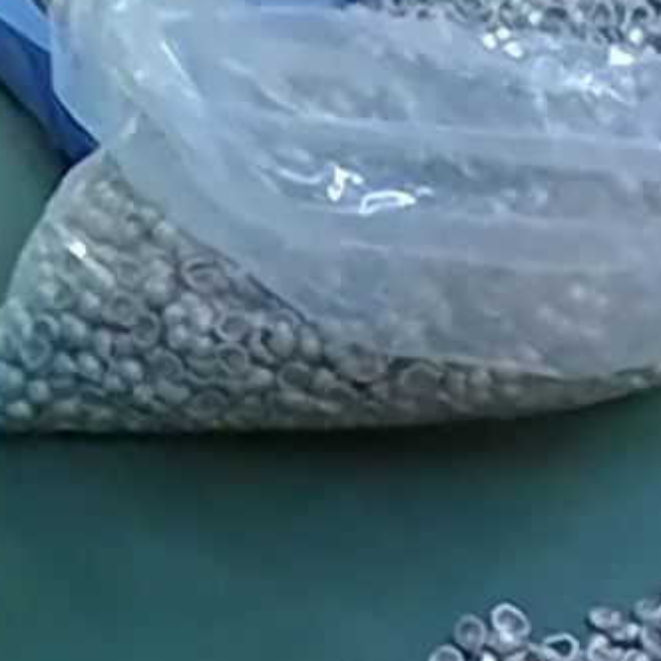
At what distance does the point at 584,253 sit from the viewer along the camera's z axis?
428 mm

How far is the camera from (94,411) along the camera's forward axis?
481mm

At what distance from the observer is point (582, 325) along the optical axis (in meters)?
0.43

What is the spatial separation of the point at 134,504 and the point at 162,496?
0.01 metres

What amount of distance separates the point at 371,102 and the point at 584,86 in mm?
76

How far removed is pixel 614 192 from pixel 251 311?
0.13 meters

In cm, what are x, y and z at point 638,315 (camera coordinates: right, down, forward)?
(10.0, -0.5, 43.5)

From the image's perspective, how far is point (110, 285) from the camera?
47.2 centimetres

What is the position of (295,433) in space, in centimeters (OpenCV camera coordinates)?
(-1.2, 3.7, 48.3)

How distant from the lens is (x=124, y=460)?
0.48 m

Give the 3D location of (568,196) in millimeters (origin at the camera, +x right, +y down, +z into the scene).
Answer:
(75, -42, 426)

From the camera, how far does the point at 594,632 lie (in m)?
0.41

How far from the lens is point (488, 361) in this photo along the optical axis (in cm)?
43.1

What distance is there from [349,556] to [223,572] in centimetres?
4.3

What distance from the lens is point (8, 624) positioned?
1.418 feet

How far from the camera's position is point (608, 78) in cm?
44.0

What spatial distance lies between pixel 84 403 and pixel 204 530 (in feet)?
0.21

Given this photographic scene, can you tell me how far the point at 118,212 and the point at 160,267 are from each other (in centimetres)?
3.3
